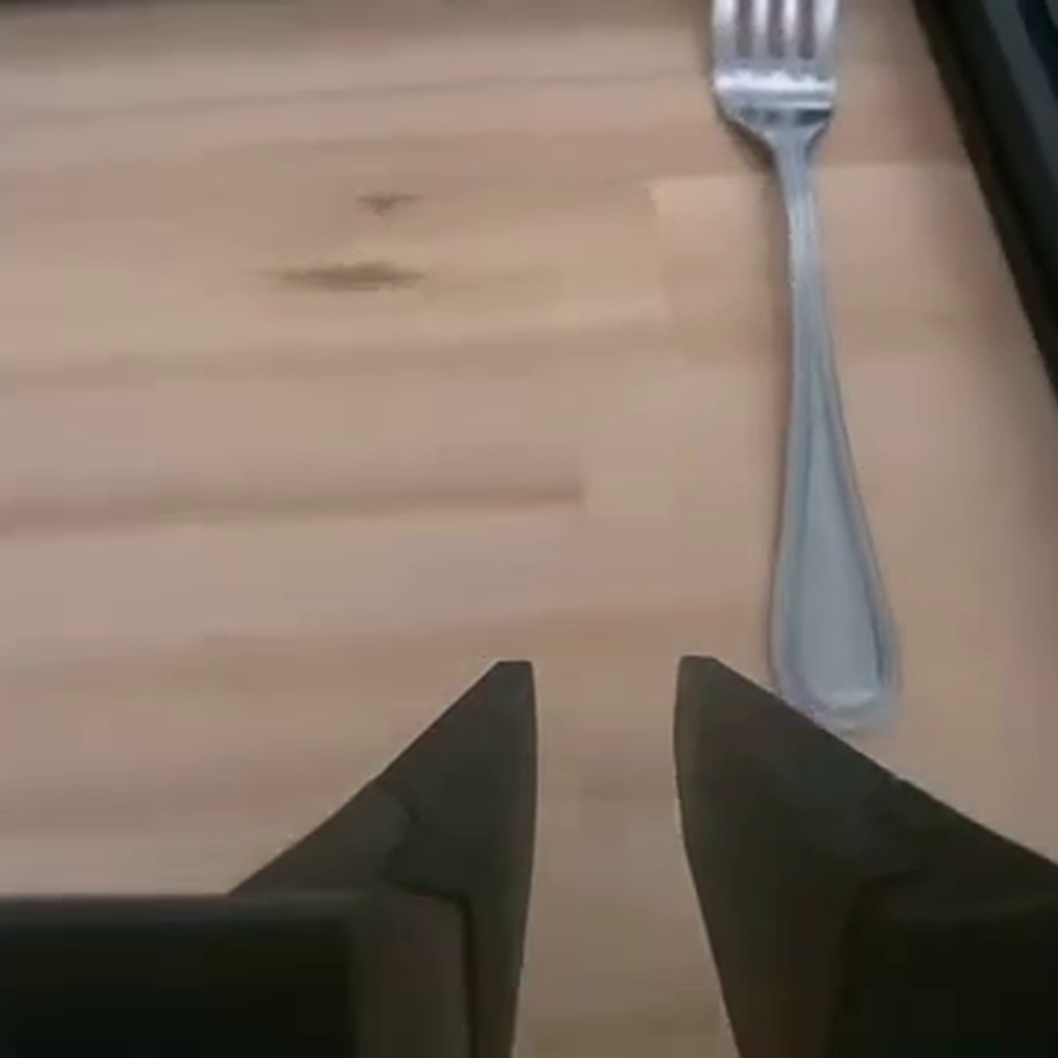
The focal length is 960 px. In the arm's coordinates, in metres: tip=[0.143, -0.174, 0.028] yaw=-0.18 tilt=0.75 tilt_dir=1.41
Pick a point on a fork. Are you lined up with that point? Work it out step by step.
Fork: at (812, 442)
Where the gripper would land, going straight down: (597, 767)
Offset right in the image ≈ 0.042 m
Offset up in the image ≈ 0.059 m
Image right, in the arm's axes = (cos(yaw), sin(yaw)) = (cos(-0.18), sin(-0.18)) = (0.984, -0.179)
Image up, in the arm's axes = (-sin(yaw), cos(yaw)) = (0.179, 0.984)
Move = offset right * image right + offset up * image up = 0.042 * (0.984, -0.179) + 0.059 * (0.179, 0.984) = (0.052, 0.051) m
New position = tip + move = (0.143, -0.174) + (0.052, 0.051) = (0.195, -0.123) m
Distance to move = sqrt(0.052^2 + 0.051^2) = 0.073 m
Lined up (within 0.02 m)? 0.073 >= 0.02, so no
